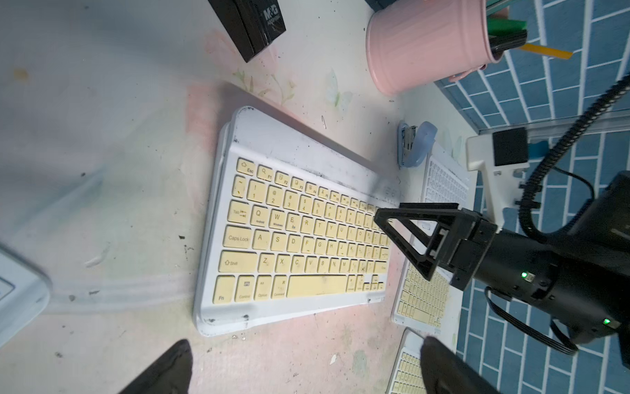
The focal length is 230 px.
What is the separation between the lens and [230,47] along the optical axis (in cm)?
17.4

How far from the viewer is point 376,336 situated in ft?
1.12

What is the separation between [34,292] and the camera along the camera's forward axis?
10.7cm

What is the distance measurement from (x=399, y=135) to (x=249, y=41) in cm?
24.3

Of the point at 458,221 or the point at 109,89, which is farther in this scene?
the point at 458,221

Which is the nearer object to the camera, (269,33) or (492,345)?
(269,33)

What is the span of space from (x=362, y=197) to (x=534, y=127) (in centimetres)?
63.8

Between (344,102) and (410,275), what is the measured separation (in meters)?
0.29

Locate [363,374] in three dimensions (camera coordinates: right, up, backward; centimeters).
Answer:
(6.9, -23.7, -32.4)

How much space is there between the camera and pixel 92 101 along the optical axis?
0.12 m

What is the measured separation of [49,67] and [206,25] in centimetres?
9.0

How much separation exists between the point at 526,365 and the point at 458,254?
666mm

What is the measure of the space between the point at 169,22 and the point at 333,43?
0.16 metres

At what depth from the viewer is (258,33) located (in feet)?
0.53

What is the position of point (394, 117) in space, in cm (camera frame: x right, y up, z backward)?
(11.1, 10.3, -33.8)

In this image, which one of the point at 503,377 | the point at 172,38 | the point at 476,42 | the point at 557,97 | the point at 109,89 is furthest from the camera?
the point at 503,377

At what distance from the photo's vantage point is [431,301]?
47.2 cm

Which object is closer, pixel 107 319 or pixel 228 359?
pixel 107 319

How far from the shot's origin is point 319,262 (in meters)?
0.23

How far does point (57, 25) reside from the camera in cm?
11.4

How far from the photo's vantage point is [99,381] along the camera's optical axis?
0.13 m

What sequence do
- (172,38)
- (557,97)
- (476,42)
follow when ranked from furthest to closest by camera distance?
(557,97) > (476,42) > (172,38)

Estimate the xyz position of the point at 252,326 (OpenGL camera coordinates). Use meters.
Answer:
(-0.052, -0.099, -0.185)
